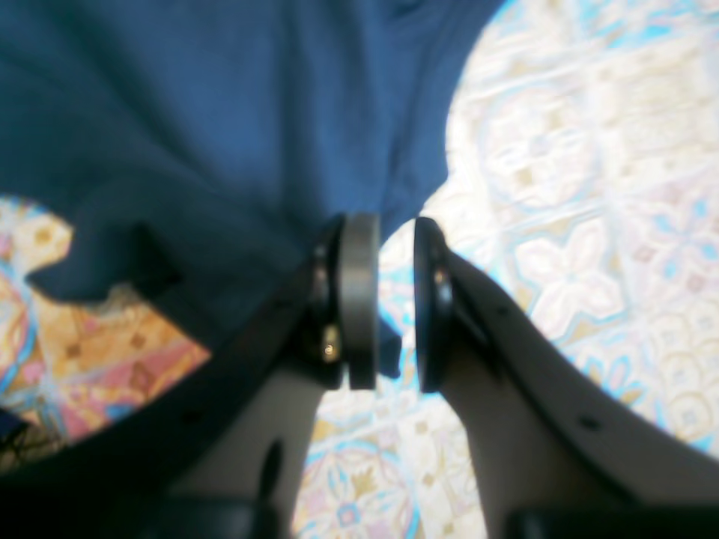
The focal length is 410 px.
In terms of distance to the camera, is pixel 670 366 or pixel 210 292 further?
pixel 670 366

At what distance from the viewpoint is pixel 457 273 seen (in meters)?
0.093

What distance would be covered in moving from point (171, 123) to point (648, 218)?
311 mm

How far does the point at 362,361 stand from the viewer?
9.8 cm

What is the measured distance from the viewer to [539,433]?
5.6 cm

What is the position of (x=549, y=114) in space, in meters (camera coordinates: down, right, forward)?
(-0.102, 0.126, 0.263)

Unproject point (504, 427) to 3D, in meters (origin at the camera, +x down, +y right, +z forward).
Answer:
(0.027, 0.025, 0.069)

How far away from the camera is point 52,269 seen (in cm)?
23.7

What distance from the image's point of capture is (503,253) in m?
0.259

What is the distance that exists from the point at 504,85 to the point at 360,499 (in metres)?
0.277

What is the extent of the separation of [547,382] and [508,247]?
0.211 m

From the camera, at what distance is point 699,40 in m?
0.271

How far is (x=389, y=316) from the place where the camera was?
25.3 centimetres

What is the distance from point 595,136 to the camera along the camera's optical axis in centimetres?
26.5

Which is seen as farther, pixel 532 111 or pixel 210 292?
pixel 532 111

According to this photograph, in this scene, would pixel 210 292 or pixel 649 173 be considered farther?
pixel 649 173

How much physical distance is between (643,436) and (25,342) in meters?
0.290

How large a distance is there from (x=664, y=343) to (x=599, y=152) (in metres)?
0.138

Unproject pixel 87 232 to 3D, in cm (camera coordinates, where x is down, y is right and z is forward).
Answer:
(-2.0, -14.7, 23.4)

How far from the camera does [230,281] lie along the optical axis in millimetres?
224

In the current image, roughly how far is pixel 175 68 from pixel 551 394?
266mm
